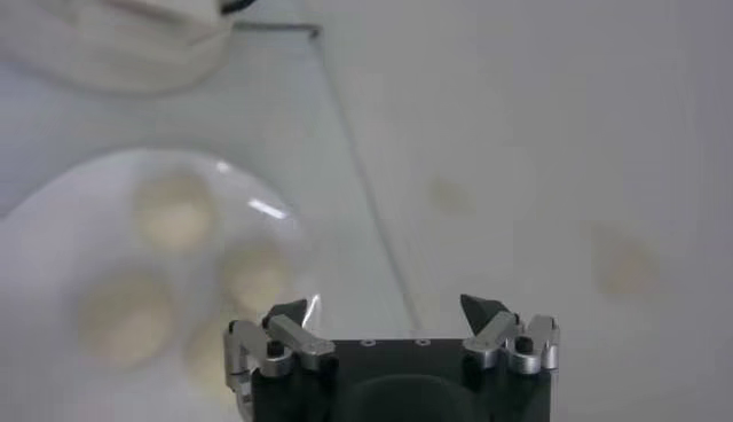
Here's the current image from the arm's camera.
### The spot at (218, 401) is how far from the camera, in centimetres? Round it. Write numbers in words.
Thirty-eight centimetres.

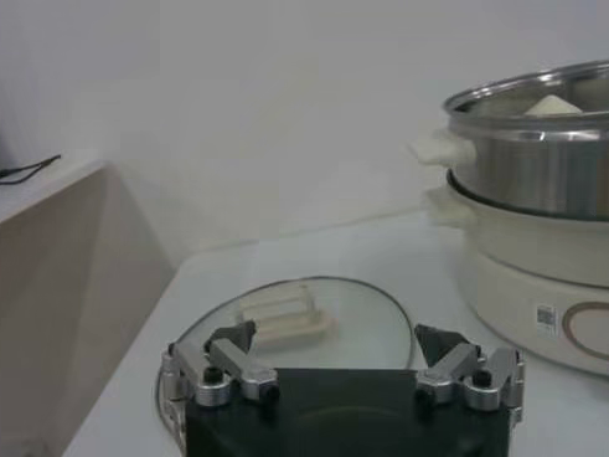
### The spot at (547, 381) is how far from the camera, in centimetres? Round it. Write numbers in words.
Thirty-four centimetres.

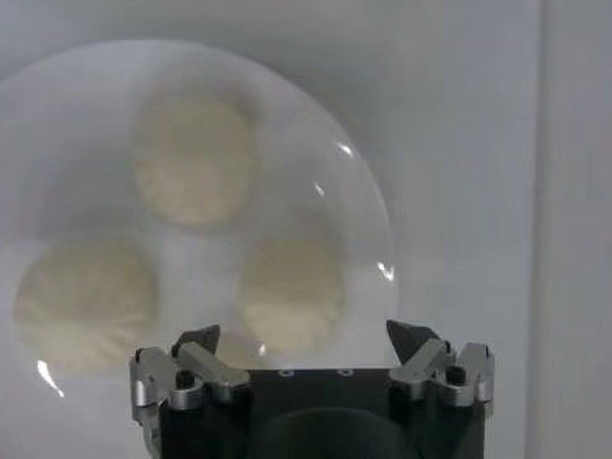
### The spot at (66, 275) is how far from the camera, in centimetres? Round it. Write numbers in words.
Twenty-six centimetres.

